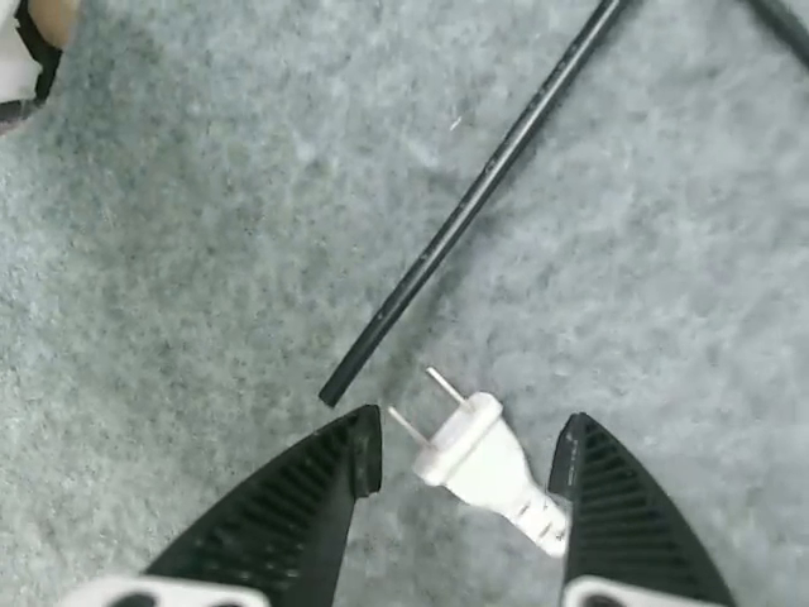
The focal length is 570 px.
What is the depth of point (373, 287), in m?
0.149
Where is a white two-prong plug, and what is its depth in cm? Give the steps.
Pixel: (477, 457)
Edges: (464, 501), (508, 425)
Span in pixels = sqrt((508 - 464)**2 + (501 - 425)**2) = 88 px
Real span ~ 2.2 cm
Depth = focal length * real span / span in pixels = 570 * 2.2 / 88 = 14.2 cm
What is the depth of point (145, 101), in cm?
15.1
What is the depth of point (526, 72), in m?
0.127
